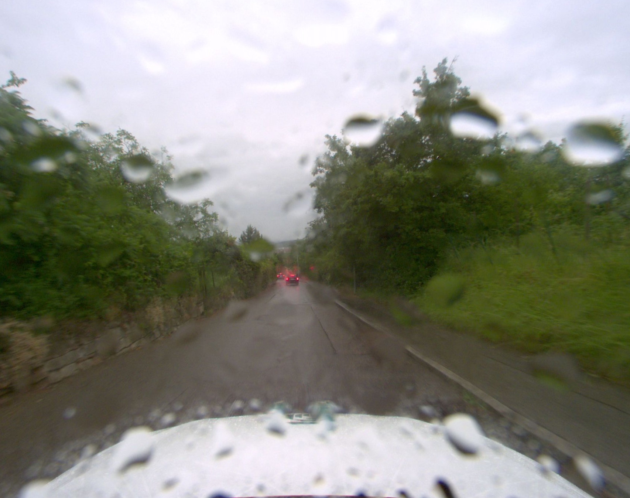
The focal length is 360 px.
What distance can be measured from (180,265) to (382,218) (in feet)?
22.6

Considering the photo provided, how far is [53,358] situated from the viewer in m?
4.67

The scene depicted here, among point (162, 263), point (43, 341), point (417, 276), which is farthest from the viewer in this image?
point (417, 276)

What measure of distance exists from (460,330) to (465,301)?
3.10ft

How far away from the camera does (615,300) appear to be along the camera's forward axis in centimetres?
477

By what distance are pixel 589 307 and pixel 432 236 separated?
280 inches

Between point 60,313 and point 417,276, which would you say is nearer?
point 60,313

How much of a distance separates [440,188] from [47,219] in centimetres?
1059

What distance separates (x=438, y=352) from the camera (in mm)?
6083

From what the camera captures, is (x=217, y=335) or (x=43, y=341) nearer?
(x=43, y=341)

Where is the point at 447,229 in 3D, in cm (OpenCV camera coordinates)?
(407, -56, 1138)

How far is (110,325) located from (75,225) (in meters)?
1.98

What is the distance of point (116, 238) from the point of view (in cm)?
712

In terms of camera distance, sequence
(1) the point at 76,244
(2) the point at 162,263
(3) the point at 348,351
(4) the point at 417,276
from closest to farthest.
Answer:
(1) the point at 76,244 → (3) the point at 348,351 → (2) the point at 162,263 → (4) the point at 417,276

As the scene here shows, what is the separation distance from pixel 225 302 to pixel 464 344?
12548 mm

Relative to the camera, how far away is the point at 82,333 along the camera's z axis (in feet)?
17.5

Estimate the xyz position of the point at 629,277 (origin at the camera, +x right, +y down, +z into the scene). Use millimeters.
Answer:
(4112, 387, 4889)

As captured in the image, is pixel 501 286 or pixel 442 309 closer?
pixel 501 286

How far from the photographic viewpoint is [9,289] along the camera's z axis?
13.4ft

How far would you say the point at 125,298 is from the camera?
7.01 meters

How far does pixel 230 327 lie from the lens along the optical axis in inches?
378

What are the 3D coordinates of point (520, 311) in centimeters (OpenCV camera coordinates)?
(344, 106, 611)

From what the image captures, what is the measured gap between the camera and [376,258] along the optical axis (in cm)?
1632
